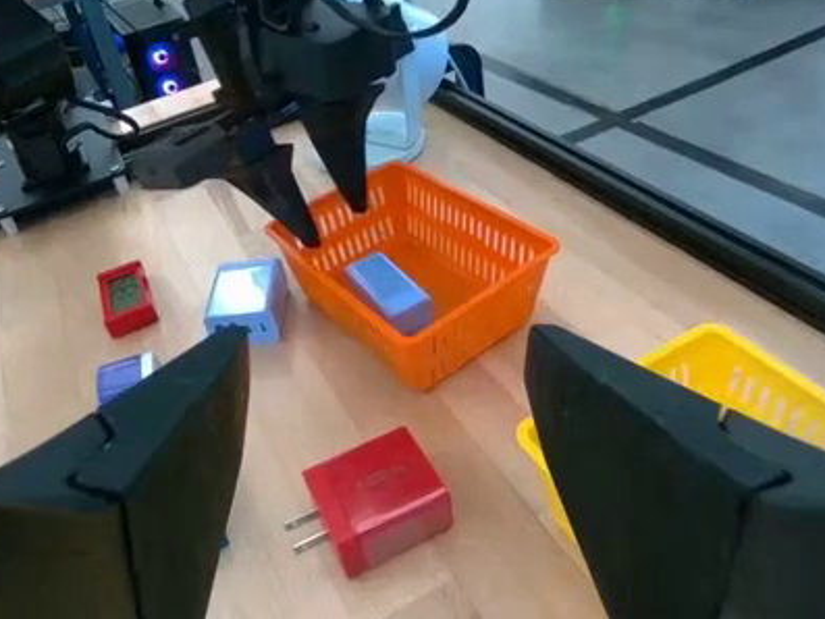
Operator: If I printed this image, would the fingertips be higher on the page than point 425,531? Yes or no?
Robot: Yes.
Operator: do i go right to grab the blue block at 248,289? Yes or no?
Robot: No.
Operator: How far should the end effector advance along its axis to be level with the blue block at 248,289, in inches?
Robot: Roughly 11.9 inches ahead of the tips.
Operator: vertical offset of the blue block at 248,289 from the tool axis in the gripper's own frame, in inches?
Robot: The up/down offset of the blue block at 248,289 from the tool axis, in the gripper's frame, is 5.0 inches down.
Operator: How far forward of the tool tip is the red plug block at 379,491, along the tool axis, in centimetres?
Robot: The red plug block at 379,491: 14.8 centimetres.
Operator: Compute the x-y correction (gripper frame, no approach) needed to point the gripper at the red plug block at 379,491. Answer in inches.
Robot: It's 0.4 inches right and 6.1 inches down in the gripper's frame.
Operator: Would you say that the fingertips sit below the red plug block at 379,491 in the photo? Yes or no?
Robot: No.
